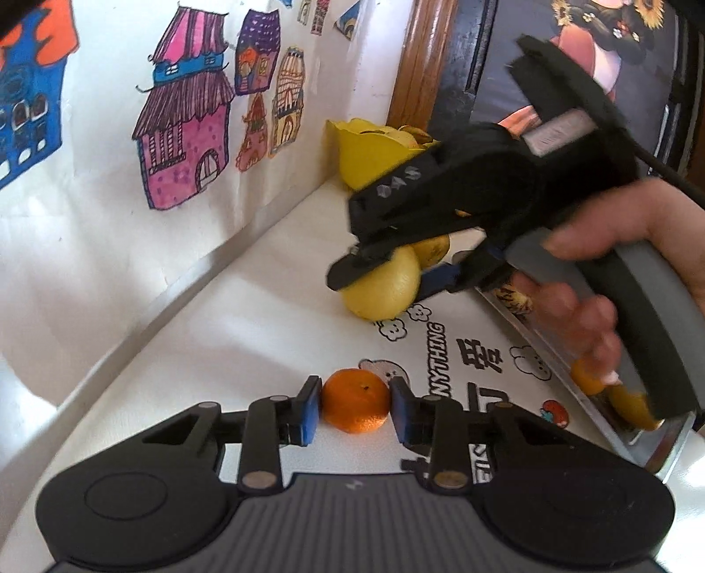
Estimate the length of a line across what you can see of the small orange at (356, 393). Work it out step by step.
True size ≈ 3.0 cm
Edge pixels: (356, 368), (356, 434)
Size in the image = 434 - 368 = 66 px
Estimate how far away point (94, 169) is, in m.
0.088
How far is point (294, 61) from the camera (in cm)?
21.8
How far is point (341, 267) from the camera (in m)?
0.163
